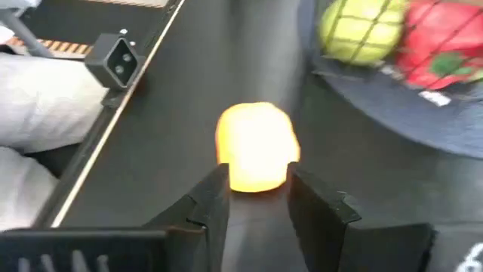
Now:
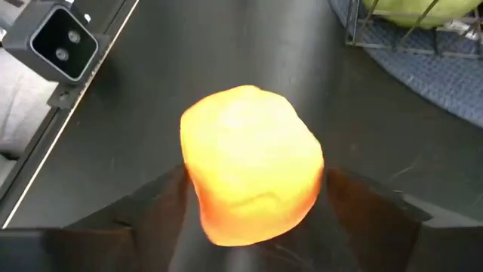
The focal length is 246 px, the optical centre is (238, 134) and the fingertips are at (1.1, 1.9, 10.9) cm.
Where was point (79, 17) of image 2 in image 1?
[129, 44]
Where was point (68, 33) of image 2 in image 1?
[123, 55]
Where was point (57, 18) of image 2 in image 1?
[119, 45]
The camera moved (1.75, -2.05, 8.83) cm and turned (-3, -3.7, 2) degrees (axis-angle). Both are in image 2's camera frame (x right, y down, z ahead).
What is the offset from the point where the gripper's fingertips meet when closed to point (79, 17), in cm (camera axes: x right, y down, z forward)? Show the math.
Same point in image 1: (129, 44)
Lens distortion: small
Without the rotation = (129, 44) rotated by (3, 3.7, -2) degrees = (142, 35)
Parallax in x = 142 − 79 = 63 px
Pixels from centre = 142 − 238 = -96 px
Depth = (focal length × move right − pixels from centre × move ahead) ÷ parallax = (246 × 1.75 − (-96) × 8.83) ÷ 63 = (430.5 − (-847.68)) ÷ 63 = 1278.18 ÷ 63 = 20.3 cm
Right of the camera ≈ -13.3 cm
Down from the camera ≈ -9.8 cm
Offset = (right, down, depth) − fingertips = (-13.3, -9.8, 20.3) − (1.1, 1.9, 10.9) = (-14.4, -11.7, 9.4) cm
Would the fingertips close on that exact spot? no
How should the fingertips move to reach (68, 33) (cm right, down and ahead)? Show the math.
Same point in image 1: (123, 55)
Lens distortion: small
Without the rotation = (123, 55) rotated by (3, 3.7, -2) degrees = (137, 47)
Parallax in x = 137 − 68 = 69 px
Pixels from centre = 137 − 238 = -101 px
Depth = (focal length × move right − pixels from centre × move ahead) ÷ parallax = (246 × 1.75 − (-101) × 8.83) ÷ 69 = (430.5 − (-891.83)) ÷ 69 = 1322.33 ÷ 69 = 19.2 cm
Right of the camera ≈ -13.5 cm
Down from the camera ≈ -7.9 cm
Offset = (right, down, depth) − fingertips = (-13.5, -7.9, 19.2) − (1.1, 1.9, 10.9) = (-14.6, -9.8, 8.3) cm
Would the fingertips close on that exact spot? no
